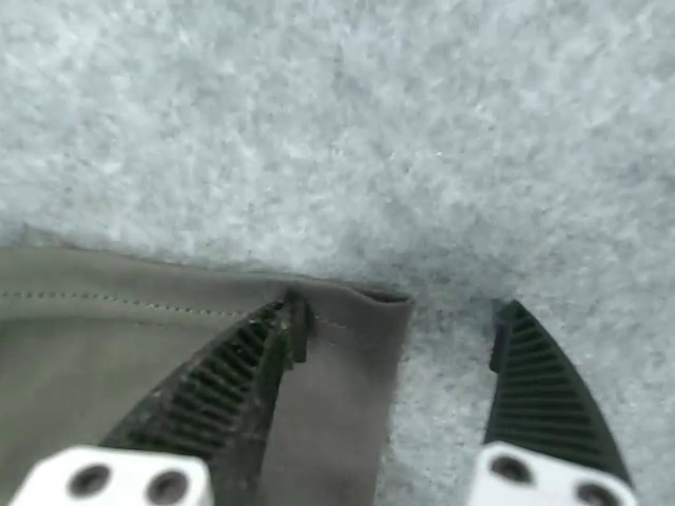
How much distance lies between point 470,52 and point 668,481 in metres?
0.14

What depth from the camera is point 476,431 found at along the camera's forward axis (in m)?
0.14

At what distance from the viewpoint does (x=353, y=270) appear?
0.375ft

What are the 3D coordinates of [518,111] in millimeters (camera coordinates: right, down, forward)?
(37, -27, 95)

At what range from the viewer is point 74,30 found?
92 millimetres

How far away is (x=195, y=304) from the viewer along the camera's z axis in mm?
119

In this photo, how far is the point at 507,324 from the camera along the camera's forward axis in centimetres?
11.5

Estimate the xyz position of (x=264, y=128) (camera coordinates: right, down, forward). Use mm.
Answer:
(-14, -25, 99)

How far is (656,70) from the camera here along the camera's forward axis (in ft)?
0.30

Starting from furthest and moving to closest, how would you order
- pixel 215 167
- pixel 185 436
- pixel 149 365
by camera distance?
pixel 149 365, pixel 215 167, pixel 185 436

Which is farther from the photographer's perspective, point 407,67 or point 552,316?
point 552,316

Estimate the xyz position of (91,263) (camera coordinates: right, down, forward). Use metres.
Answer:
(-0.057, 0.004, 0.115)

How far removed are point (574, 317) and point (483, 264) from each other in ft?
0.09

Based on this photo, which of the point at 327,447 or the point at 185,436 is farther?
the point at 327,447

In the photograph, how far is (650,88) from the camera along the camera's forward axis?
0.302 ft

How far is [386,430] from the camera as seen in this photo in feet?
0.46

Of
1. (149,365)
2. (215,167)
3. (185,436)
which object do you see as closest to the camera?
(185,436)

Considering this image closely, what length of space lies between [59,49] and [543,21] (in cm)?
9.2

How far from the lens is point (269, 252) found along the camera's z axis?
113mm

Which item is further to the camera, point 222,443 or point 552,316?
point 552,316

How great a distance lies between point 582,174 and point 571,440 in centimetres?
5.3

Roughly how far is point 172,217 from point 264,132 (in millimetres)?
30

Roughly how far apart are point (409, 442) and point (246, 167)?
0.09 m
